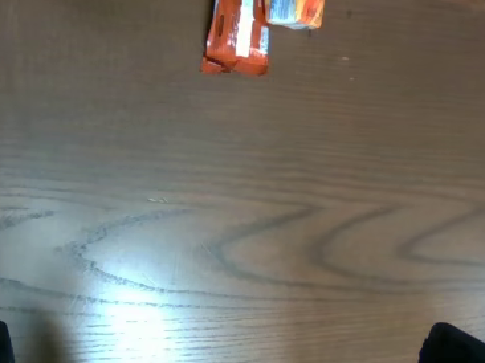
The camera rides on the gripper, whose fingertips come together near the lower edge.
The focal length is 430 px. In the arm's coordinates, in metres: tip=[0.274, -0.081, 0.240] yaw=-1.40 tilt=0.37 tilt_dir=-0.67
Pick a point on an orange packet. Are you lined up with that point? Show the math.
Orange packet: pixel (239, 35)
Where the gripper would land: (121, 170)
Error right in the picture ≈ 0.083 m
Error up in the picture ≈ 0.100 m
Picture right, in the arm's axes = (cos(yaw), sin(yaw)) = (cos(-1.40), sin(-1.40)) = (0.170, -0.985)
Picture up, in the arm's axes = (-sin(yaw), cos(yaw)) = (0.985, 0.170)
Move = error right * picture right + error up * picture up = 0.083 * (0.170, -0.985) + 0.100 * (0.985, 0.170) = (0.113, -0.065) m
Goal = tip + move = (0.274, -0.081) + (0.113, -0.065) = (0.387, -0.146) m
Length of the move = sqrt(0.113^2 + (-0.065)^2) = 0.130 m
Lined up (within 0.02 m)? 0.130 >= 0.02, so no
